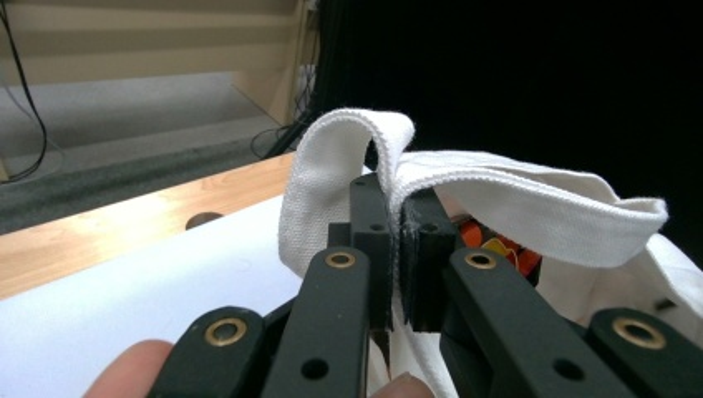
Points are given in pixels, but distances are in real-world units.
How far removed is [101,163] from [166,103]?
0.582 metres

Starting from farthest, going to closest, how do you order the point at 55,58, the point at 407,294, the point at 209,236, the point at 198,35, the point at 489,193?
the point at 198,35
the point at 55,58
the point at 209,236
the point at 489,193
the point at 407,294

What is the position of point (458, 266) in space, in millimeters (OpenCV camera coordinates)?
(22, 14, 73)

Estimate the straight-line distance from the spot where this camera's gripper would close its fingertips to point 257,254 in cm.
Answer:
28.7

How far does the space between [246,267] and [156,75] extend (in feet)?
4.369

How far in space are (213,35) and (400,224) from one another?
1.605 m

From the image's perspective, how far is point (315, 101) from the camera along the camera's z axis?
5.059ft

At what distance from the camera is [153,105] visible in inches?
72.65

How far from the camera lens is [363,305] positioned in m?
0.063

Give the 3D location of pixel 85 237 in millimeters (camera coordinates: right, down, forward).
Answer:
(-270, 39, 362)

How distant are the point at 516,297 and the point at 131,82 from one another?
237.9 cm

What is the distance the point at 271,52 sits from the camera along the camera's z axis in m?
1.682

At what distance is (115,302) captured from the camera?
0.300m

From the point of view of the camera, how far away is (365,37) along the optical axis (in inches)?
53.83

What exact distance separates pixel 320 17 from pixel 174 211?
1.222m

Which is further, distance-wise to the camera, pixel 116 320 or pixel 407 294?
pixel 116 320

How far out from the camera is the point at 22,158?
4.323 ft

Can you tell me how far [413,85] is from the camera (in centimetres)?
124.9

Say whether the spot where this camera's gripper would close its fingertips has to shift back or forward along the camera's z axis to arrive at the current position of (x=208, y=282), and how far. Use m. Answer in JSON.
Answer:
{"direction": "forward", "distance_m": 0.222}

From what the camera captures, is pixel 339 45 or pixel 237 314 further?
pixel 339 45

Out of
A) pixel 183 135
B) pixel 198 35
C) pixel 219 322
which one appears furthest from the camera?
pixel 183 135

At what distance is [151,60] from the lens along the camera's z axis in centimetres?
133.8

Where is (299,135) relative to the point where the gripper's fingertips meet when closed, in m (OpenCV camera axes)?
(-0.238, -0.282, 1.467)

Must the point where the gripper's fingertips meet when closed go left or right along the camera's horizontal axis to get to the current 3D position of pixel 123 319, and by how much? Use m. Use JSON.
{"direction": "left", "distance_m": 0.195}

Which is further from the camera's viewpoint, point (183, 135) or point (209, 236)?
point (183, 135)

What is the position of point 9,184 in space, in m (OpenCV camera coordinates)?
(-1.195, -0.050, 1.248)

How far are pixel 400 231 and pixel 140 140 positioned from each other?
181.4cm
